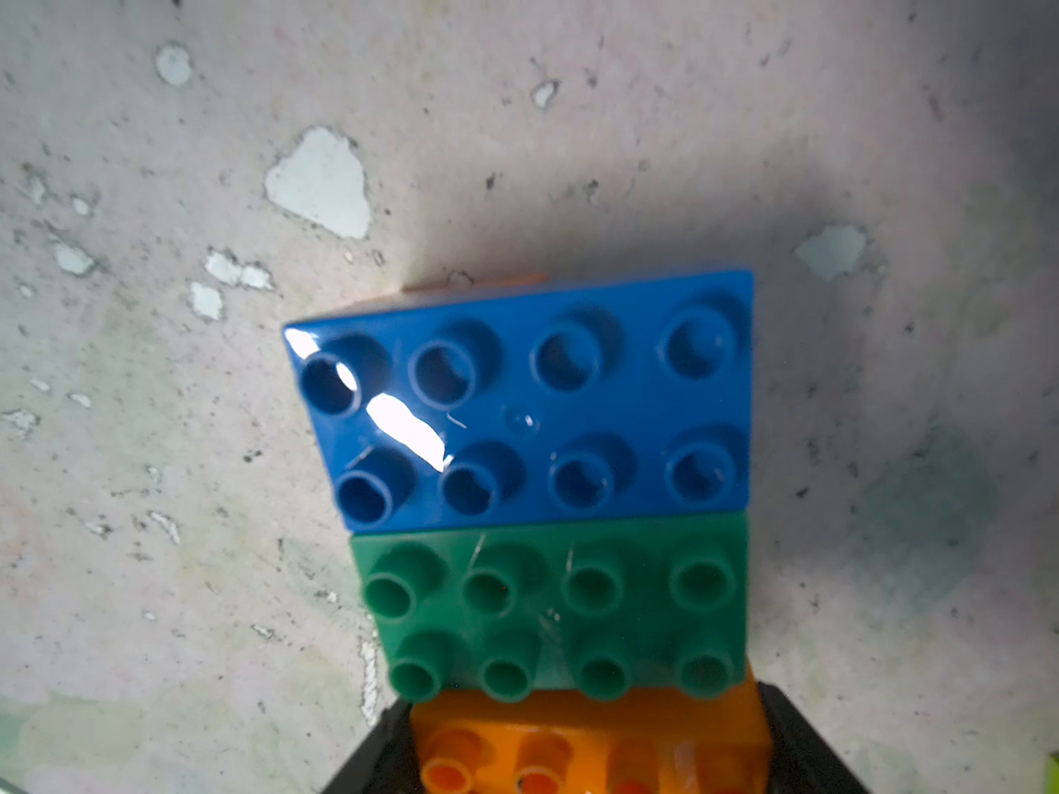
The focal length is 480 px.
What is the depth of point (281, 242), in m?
0.101
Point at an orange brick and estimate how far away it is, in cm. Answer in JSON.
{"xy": [587, 768], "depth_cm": 8.3}
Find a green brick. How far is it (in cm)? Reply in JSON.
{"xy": [550, 607], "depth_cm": 7.6}
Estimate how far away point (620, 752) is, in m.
0.081
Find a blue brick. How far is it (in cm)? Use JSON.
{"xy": [522, 402], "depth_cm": 6.6}
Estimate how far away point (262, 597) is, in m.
0.135
